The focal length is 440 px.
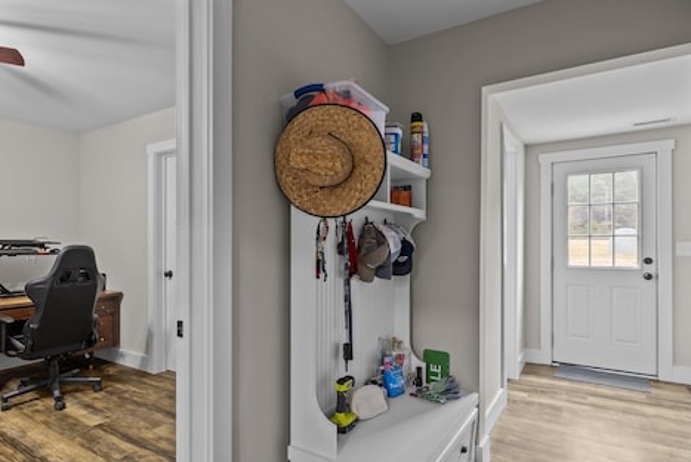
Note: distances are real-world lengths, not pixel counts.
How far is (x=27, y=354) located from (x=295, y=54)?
2.80 m

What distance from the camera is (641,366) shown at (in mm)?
4010

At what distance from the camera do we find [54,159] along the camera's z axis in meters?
4.17

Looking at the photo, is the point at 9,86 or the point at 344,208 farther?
the point at 9,86

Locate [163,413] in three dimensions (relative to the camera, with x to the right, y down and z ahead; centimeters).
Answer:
(-125, 125, 291)

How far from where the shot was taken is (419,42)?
2.50 metres

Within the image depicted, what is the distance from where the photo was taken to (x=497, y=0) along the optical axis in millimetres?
2169

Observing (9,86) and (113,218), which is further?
(113,218)

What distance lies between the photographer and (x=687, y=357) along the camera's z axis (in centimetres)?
386

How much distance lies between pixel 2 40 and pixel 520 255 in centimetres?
413

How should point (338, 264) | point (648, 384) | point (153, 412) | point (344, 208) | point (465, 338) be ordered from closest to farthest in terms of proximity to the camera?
point (344, 208) → point (338, 264) → point (465, 338) → point (153, 412) → point (648, 384)

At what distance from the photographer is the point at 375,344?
2276 millimetres

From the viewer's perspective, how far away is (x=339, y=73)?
81.8 inches

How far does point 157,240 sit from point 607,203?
4061 millimetres

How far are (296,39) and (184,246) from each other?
961 mm

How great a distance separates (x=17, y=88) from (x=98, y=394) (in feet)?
7.65

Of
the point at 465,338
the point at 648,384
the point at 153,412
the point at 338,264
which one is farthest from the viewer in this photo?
the point at 648,384

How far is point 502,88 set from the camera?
2.28 meters

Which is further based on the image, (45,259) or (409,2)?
(45,259)

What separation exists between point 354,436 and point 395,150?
4.11ft

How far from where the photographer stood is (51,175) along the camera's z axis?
415 cm

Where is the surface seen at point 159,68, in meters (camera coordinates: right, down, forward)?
(-1.22, -1.05, 2.86)

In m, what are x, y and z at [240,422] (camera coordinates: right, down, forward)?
(-0.36, 0.65, 1.45)
